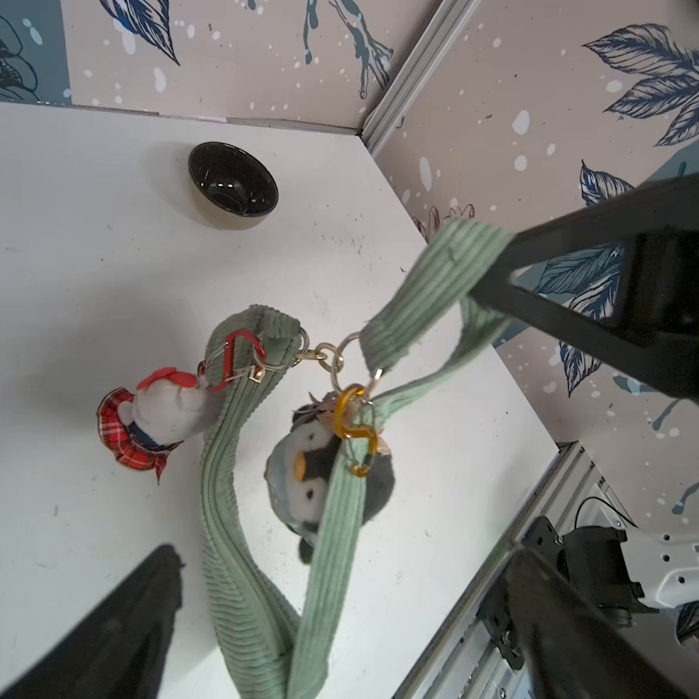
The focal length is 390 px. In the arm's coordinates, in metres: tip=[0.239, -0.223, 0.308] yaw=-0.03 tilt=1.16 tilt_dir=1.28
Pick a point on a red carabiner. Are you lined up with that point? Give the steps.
Red carabiner: at (235, 356)
Where the gripper would land if it went straight down: (149, 615)
Offset right in the picture ≈ -0.014 m (measured parallel to the ground, though from here the point appears right of the landing spot)
Offset up in the picture ≈ 0.110 m
Picture right, in the arm's axes = (cos(yaw), sin(yaw)) = (cos(-0.03), sin(-0.03)) = (1.000, -0.030)
Picture up, in the arm's axes = (-sin(yaw), cos(yaw)) = (0.030, 1.000)
Move = offset right * picture right + offset up * picture up = -0.014 * (1.000, -0.030) + 0.110 * (0.030, 1.000) = (-0.011, 0.110) m
Goal = tip + move = (0.239, -0.223) + (-0.011, 0.110) = (0.228, -0.113) m
Distance to move = sqrt((-0.011)^2 + 0.110^2) = 0.111 m
Lined up (within 0.02 m)? 0.111 >= 0.02, so no
